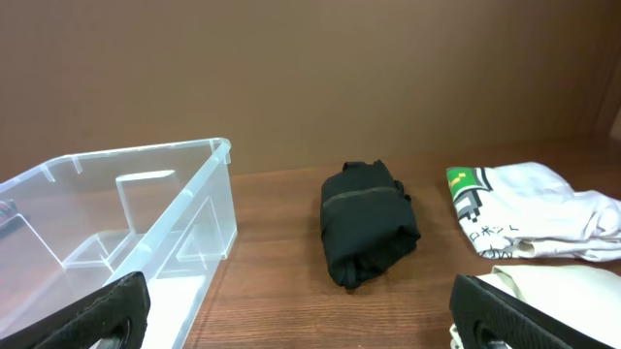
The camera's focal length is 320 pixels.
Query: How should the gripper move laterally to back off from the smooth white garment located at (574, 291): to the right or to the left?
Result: left
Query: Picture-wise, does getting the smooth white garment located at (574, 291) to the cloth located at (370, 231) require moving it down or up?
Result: up
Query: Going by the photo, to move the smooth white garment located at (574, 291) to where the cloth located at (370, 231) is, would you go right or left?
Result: left
